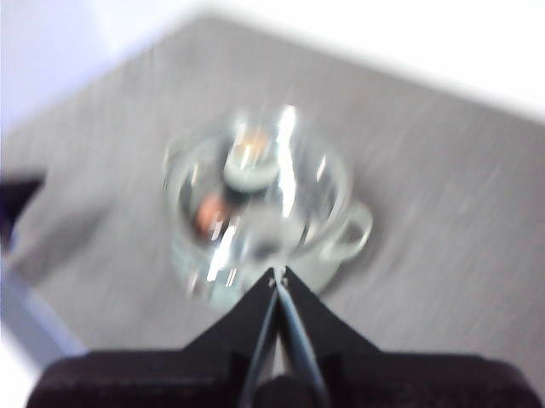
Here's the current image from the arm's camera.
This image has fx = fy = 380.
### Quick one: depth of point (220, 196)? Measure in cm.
About 58.4 centimetres

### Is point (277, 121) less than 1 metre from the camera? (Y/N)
Y

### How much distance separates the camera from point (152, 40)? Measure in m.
About 1.012 metres

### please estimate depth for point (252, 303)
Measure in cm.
About 10.0 centimetres

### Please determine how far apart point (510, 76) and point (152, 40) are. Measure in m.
About 0.838 metres

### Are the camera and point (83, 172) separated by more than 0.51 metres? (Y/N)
Y

